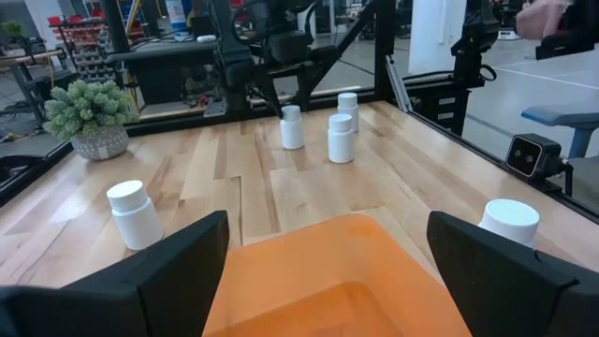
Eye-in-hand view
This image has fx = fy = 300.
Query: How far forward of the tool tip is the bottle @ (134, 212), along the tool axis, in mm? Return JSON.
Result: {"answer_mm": 187}
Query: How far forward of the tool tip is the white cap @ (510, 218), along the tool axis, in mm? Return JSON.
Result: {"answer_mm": 109}
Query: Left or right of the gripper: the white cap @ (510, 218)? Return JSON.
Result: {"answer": "right"}
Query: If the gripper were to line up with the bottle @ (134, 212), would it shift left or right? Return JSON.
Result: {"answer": "left"}
